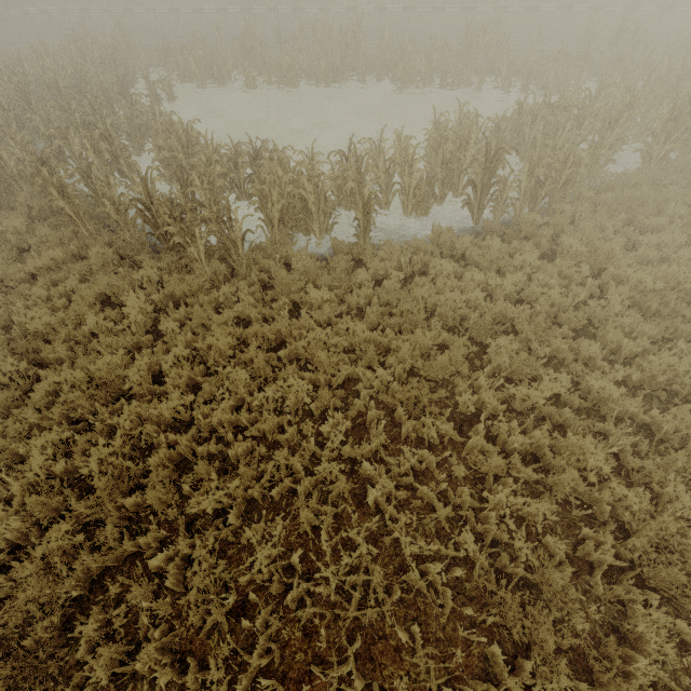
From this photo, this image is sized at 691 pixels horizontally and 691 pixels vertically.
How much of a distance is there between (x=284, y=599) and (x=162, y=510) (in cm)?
194

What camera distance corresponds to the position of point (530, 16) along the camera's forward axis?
2434cm

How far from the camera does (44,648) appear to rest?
3.60 m

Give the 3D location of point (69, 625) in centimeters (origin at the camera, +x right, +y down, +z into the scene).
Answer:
(-315, 320, 395)

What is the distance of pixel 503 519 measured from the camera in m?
4.26

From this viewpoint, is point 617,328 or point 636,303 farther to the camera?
point 636,303

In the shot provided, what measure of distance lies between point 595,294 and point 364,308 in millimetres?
4729

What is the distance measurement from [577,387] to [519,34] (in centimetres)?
2492

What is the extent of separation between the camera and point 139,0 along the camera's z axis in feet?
106

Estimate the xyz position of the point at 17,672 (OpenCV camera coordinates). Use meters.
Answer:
(-3.16, 3.15, 3.33)

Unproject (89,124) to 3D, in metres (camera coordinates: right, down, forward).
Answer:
(-8.80, -7.57, 11.85)

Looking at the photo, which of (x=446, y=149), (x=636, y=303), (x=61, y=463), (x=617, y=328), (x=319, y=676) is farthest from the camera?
(x=446, y=149)

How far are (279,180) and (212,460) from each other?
260 inches

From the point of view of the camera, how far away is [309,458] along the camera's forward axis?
5078 mm

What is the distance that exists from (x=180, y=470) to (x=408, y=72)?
18.4m

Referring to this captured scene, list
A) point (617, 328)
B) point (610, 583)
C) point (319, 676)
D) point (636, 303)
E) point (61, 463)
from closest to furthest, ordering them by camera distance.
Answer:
point (319, 676) → point (610, 583) → point (61, 463) → point (617, 328) → point (636, 303)

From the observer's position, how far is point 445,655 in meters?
3.70

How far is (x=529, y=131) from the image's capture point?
412 inches

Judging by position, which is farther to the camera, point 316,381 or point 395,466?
point 316,381

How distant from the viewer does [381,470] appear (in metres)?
4.64

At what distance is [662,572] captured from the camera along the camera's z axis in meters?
3.80

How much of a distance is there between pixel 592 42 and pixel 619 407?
61.3ft

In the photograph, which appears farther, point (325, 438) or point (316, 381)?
point (316, 381)
